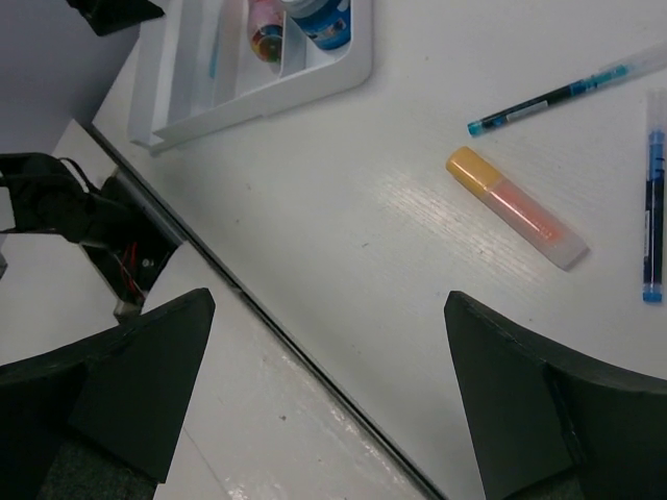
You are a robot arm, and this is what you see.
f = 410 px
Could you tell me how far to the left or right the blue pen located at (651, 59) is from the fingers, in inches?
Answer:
8.6 inches right
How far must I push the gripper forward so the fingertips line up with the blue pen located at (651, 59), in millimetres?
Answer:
about 199 millimetres
